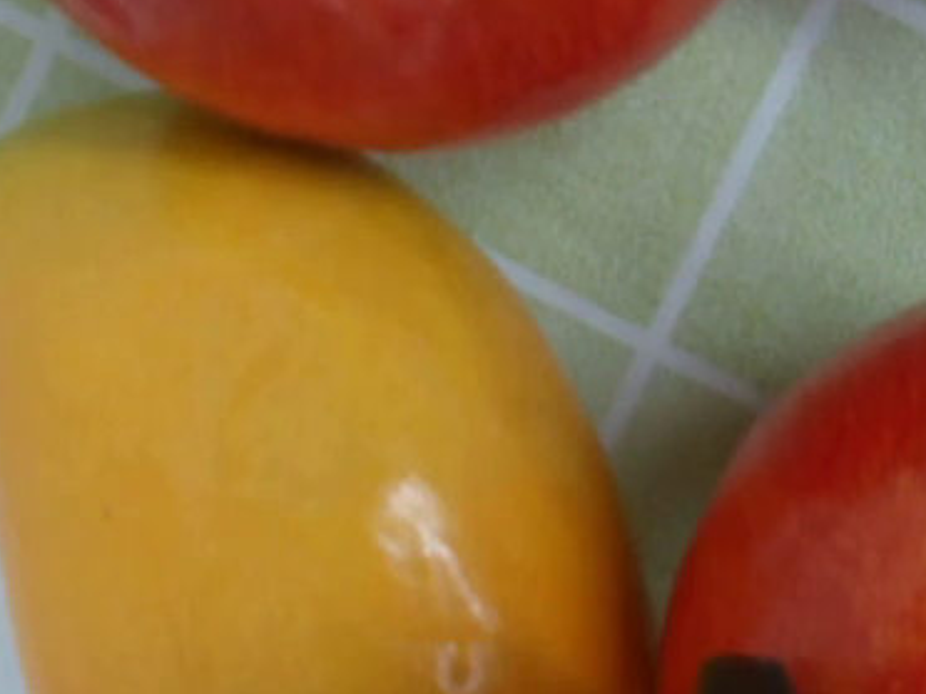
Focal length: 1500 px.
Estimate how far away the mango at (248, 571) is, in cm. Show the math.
True span ≈ 5.8 cm
Edge pixels: (16, 626), (612, 487)
Span in the image = √((612 - 16)² + (626 - 487)²) = 612 px
Distance = focal length · true span / span in the image = 1500 · 5.8 / 612 = 14.2 cm
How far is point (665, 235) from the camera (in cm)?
17.8
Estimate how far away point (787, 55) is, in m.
0.17
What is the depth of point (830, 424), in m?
0.12
